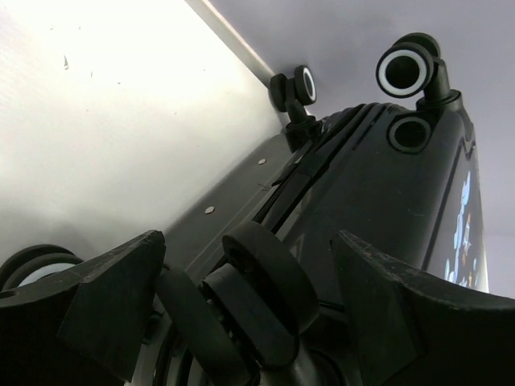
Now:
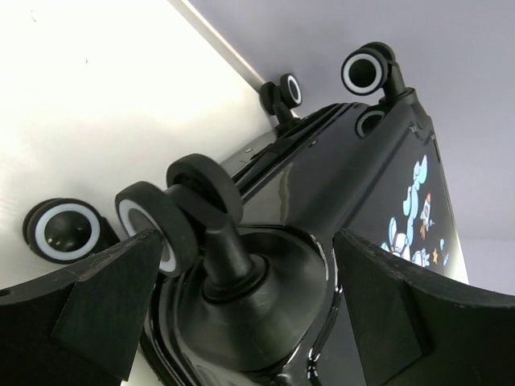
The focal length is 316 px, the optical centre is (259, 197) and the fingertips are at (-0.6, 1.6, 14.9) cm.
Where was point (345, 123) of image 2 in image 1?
[382, 134]
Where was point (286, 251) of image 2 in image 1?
[348, 342]
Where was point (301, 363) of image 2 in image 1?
out of view
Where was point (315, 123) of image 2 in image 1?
[345, 131]
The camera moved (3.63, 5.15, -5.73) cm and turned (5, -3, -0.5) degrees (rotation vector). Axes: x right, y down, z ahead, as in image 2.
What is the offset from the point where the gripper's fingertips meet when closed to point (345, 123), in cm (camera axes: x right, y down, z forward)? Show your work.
Same point in image 1: (382, 134)
Lens distortion: small
Corrected for the turn = (382, 134) rotated by (-5, 3, 0.5) degrees = (400, 162)
Shift in x = 400 - 345 = 55 px
Pixels from centre = 400 - 259 = 141 px
Depth = (focal length · move right - pixels from centre · move ahead) / shift = (316 · 3.63 - 141 · (-5.73)) / 55 = (1147.08 - (-807.93)) / 55 = 1955.01 / 55 = 35.5 cm
Right of the camera = (x - centre x) · depth / focal length = (345 - 259) · 35.5 / 316 = 9.7 cm
Down from the camera = (y - centre y) · depth / focal length = (123 - 197) · 35.5 / 316 = -8.3 cm
From the fingertips = (right, down, depth) - fingertips = (9.7, -8.3, 35.5) - (-0.6, 1.6, 14.9) = (10.3, -9.9, 20.6) cm
Between the fingers? no
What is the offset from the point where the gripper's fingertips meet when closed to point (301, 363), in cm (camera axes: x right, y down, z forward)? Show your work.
Same point in image 1: out of view, so can't triangulate
Depth by eye ≈ 17.4 cm
Right of the camera = (x - centre x) · depth / focal length = (301 - 259) · 17.4 / 316 = 2.3 cm
Down from the camera = (y - centre y) · depth / focal length = (363 - 197) · 17.4 / 316 = 9.1 cm
From the fingertips = (right, down, depth) - fingertips = (2.3, 9.1, 17.4) - (-0.6, 1.6, 14.9) = (2.9, 7.5, 2.5) cm
Between the fingers? no
